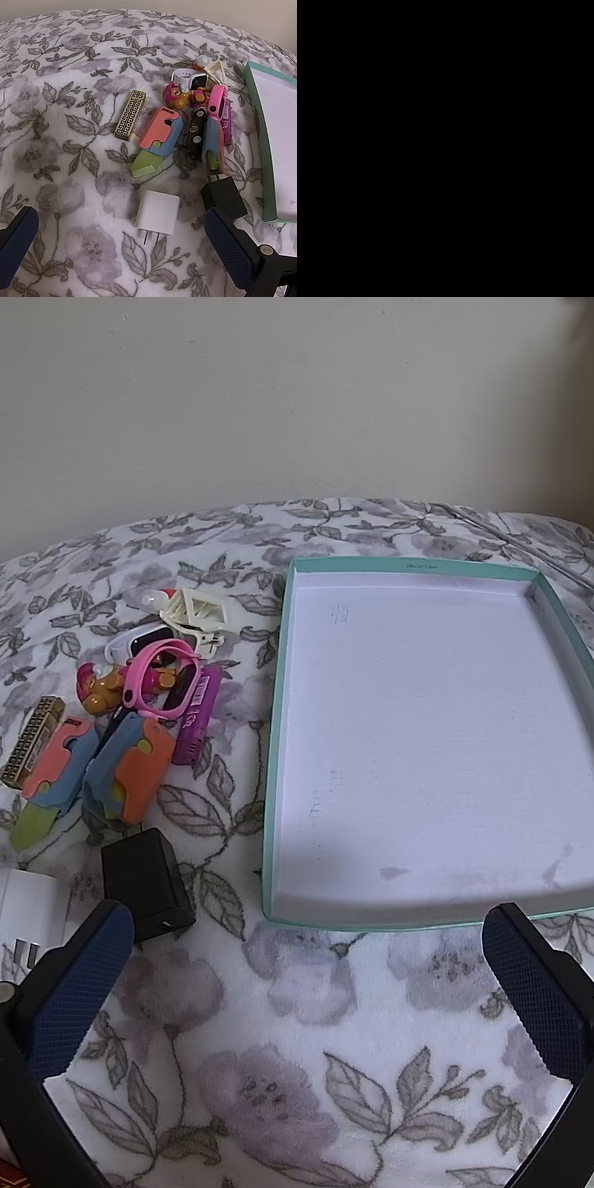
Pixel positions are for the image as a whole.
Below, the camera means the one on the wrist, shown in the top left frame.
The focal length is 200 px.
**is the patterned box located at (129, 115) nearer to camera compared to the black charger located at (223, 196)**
no

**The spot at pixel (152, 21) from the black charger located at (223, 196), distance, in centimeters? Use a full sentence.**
The real-world distance between the spot at pixel (152, 21) and the black charger located at (223, 196) is approximately 43 cm.

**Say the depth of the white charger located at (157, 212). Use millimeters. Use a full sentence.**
The distance between the lens and the white charger located at (157, 212) is 197 mm.

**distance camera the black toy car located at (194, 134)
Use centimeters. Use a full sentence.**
The black toy car located at (194, 134) lies at roughly 24 cm from the camera.

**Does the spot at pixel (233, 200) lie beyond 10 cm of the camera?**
yes

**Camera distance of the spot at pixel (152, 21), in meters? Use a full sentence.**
In this image, the depth of the spot at pixel (152, 21) is roughly 0.42 m.

